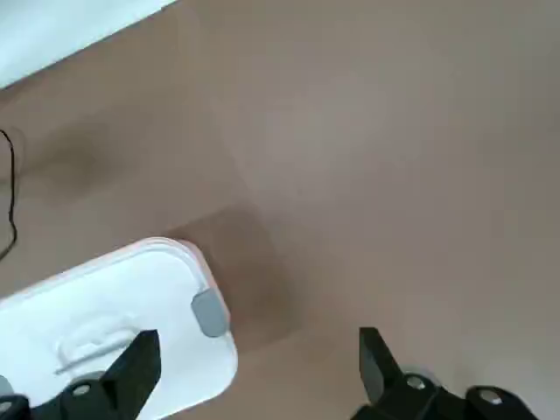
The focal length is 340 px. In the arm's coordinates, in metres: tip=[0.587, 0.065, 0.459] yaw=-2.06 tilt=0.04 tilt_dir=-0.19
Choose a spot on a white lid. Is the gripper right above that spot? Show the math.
White lid: pixel (66, 325)
Where the gripper would land: (280, 221)
Offset right in the picture ~ -0.289 m
Offset up in the picture ~ -0.122 m
Picture right, in the arm's axes = (cos(yaw), sin(yaw)) = (cos(-2.06), sin(-2.06)) = (-0.470, -0.883)
Picture up, in the arm's axes = (-sin(yaw), cos(yaw)) = (0.883, -0.470)
Move = offset right * picture right + offset up * picture up = -0.289 * (-0.470, -0.883) + (-0.122) * (0.883, -0.470) = (0.028, 0.313) m
Target = tip + move = (0.587, 0.065) + (0.028, 0.313) = (0.615, 0.378) m
Distance to move = sqrt(0.028**2 + 0.313**2) = 0.314 m
Lined up (within 0.02 m)? 0.314 >= 0.02, so no
